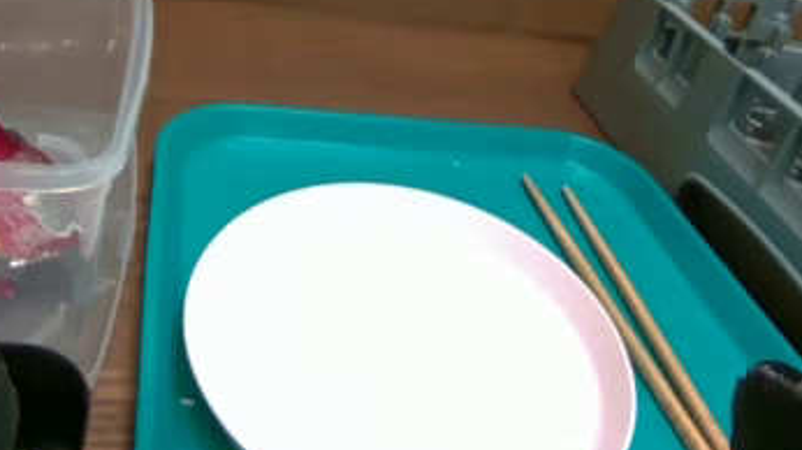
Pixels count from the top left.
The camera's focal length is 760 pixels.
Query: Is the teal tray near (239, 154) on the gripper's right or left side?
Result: left
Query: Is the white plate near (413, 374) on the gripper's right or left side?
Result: right
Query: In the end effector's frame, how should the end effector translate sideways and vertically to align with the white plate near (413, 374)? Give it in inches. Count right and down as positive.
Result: 0.6, 6.2
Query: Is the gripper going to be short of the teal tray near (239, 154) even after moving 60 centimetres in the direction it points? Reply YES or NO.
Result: NO
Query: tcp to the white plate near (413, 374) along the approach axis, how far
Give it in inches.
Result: 6.4
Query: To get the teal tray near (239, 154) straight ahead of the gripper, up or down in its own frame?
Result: down
